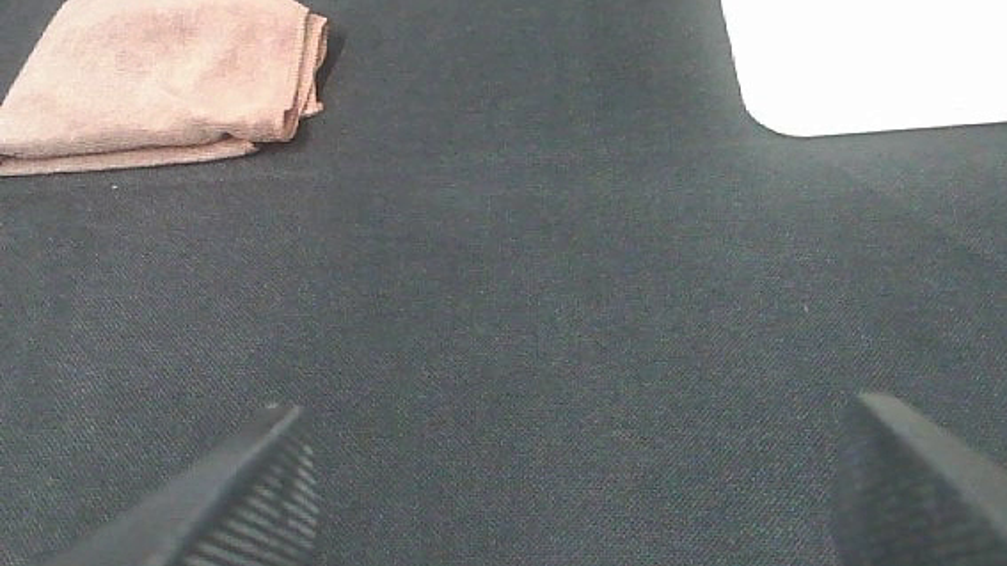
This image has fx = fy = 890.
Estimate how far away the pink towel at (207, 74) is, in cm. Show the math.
Physical size ≈ 17.4 cm
Edges: (13, 85), (316, 68)
Size in the image = √((316 - 13)² + (85 - 68)²) = 303 px
Distance = focal length · physical size / size in the image = 890 · 17.4 / 303 = 51.1 cm
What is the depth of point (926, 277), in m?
0.425
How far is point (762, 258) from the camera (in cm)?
43.9
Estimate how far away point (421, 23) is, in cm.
57.1
